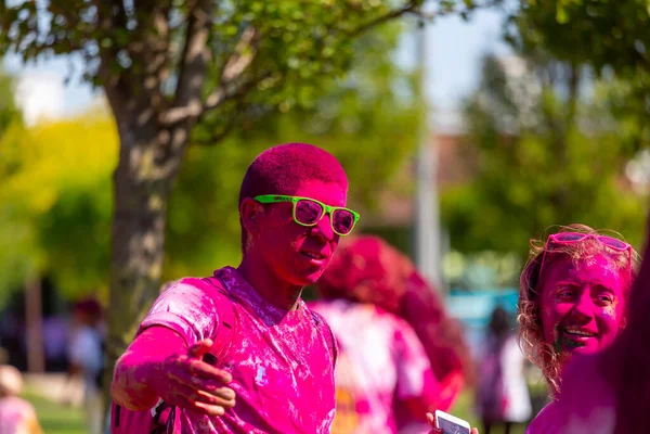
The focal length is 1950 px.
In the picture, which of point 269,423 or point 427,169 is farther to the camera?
point 427,169

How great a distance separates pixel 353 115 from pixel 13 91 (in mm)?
5729

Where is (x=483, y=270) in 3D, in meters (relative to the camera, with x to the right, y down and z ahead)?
(5.59, 1.89, 68.51)

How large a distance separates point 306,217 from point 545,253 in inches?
26.3

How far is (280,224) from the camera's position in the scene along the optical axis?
517 centimetres

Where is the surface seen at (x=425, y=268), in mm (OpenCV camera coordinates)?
(1577, 810, 30638)

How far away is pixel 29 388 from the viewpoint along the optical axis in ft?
145

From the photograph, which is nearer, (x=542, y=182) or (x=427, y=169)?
(x=542, y=182)

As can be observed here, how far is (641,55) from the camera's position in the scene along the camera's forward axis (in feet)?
34.0

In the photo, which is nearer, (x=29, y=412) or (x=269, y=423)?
(x=269, y=423)

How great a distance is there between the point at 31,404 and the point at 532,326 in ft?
106

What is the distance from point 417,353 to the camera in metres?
9.80

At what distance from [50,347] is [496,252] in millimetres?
29145

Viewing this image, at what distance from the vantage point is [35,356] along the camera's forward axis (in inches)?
2196

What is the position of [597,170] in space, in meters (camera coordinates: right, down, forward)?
(3.69, -0.62, 26.38)

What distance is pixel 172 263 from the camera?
1296 inches

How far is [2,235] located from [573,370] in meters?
40.4

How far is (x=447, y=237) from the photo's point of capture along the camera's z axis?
225 ft

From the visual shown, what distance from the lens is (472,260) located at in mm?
68666

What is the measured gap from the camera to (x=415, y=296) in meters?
10.6

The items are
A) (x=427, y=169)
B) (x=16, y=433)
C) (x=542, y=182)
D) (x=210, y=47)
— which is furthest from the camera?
(x=427, y=169)

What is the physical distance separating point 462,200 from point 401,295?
183ft

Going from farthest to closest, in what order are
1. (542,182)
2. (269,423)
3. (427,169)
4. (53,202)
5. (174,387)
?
(53,202) > (427,169) > (542,182) > (269,423) > (174,387)
